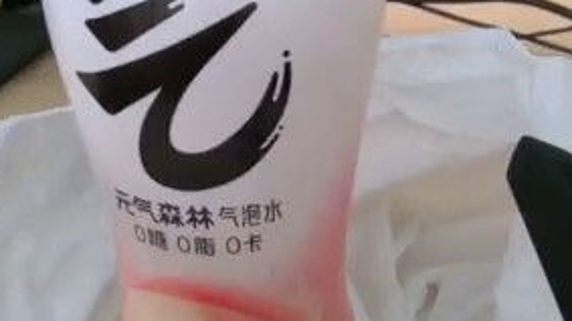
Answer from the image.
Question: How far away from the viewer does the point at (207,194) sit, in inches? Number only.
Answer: 4.4

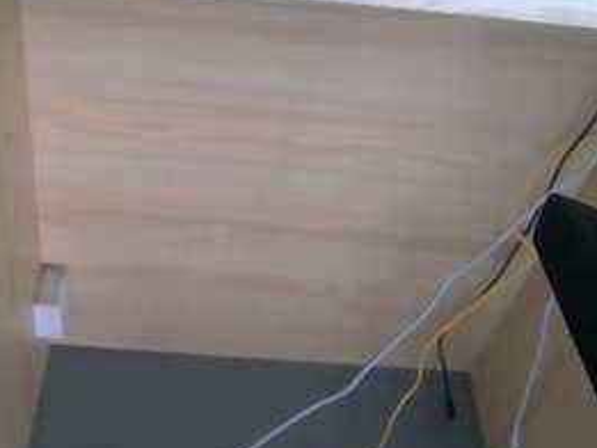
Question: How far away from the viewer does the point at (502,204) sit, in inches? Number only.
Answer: 43.8

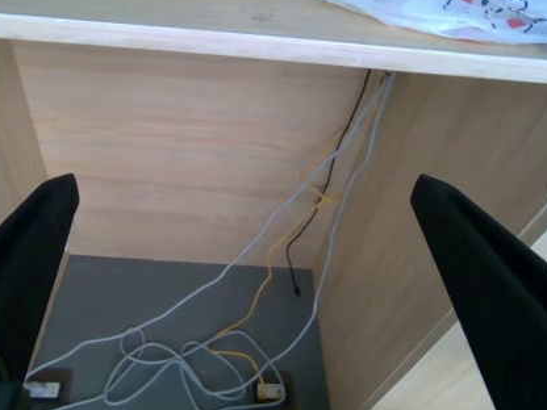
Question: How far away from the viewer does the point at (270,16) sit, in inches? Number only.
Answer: 12.6

